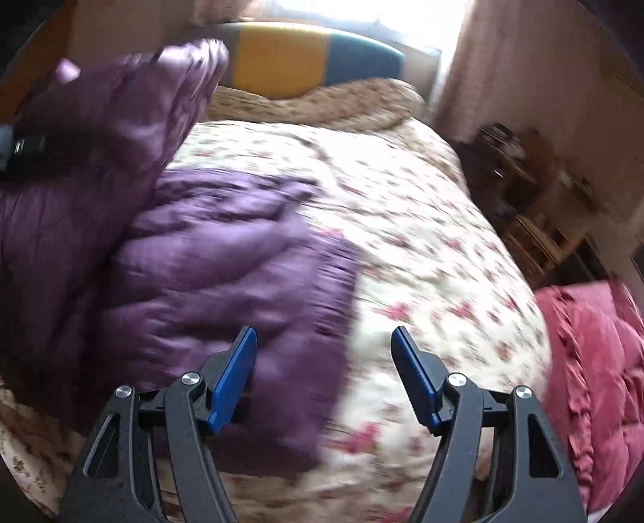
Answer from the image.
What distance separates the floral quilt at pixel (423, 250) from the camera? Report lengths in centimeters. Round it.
The depth is 31 centimeters.
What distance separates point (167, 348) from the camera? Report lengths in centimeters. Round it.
The depth is 11 centimeters.
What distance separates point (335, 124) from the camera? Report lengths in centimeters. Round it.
The depth is 92 centimeters.
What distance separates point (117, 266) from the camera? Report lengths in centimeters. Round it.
The depth is 13 centimeters.
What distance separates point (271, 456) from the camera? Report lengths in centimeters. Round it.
The depth is 10 centimeters.
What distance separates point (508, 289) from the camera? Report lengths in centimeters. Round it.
The depth is 29 centimeters.
